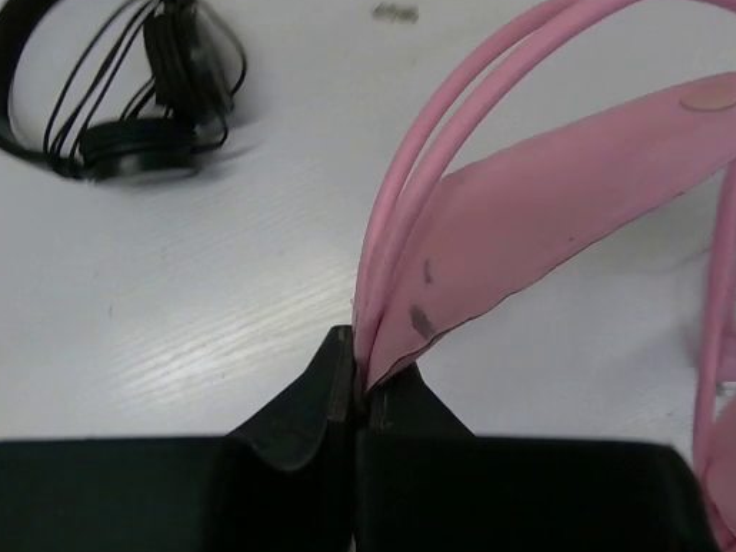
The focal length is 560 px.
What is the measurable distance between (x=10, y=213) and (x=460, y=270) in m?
0.377

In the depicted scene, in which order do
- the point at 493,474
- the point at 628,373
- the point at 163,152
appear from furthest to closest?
1. the point at 628,373
2. the point at 163,152
3. the point at 493,474

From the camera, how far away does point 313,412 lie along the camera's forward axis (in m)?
0.090

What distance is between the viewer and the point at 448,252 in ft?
0.378

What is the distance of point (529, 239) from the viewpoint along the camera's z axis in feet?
0.368

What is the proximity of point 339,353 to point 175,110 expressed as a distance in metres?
0.266

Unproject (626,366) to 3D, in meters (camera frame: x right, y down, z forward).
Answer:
(0.174, 0.061, 0.368)

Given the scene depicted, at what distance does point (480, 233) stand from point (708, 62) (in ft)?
1.195

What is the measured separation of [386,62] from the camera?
0.383 meters

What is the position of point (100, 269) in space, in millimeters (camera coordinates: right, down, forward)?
(-178, -4, 382)

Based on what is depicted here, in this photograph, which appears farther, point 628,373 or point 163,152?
point 628,373

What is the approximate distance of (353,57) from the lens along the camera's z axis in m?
0.384

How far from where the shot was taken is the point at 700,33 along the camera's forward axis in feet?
1.237

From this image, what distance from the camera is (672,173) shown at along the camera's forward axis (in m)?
0.109

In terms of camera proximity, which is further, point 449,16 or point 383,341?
point 449,16

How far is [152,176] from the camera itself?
34.7 centimetres

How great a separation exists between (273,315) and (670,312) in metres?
0.268

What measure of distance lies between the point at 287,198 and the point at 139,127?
0.100 metres

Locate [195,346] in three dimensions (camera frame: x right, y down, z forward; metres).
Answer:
(-0.114, 0.047, 0.378)

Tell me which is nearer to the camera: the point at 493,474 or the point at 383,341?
the point at 493,474

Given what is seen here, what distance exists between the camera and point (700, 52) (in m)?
0.376

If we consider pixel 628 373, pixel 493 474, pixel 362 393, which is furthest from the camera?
pixel 628 373

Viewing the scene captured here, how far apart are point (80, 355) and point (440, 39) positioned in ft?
1.058
